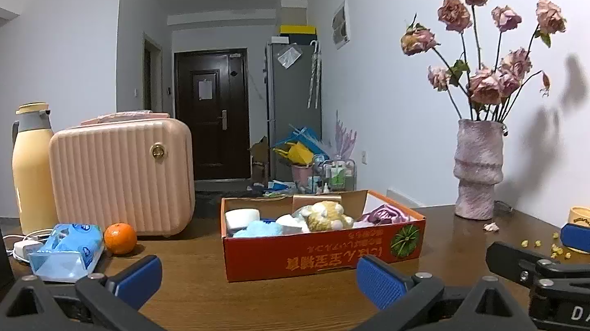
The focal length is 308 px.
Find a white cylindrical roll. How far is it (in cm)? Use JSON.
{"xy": [241, 218], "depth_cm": 51.3}
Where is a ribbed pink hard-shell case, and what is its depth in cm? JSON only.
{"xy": [122, 174], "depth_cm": 55.6}
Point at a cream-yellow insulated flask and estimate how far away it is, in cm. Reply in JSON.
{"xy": [32, 171], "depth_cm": 55.0}
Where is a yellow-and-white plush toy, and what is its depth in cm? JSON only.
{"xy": [323, 216], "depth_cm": 43.3}
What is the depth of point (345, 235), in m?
0.433
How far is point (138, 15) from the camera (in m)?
2.944
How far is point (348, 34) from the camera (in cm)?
205.7
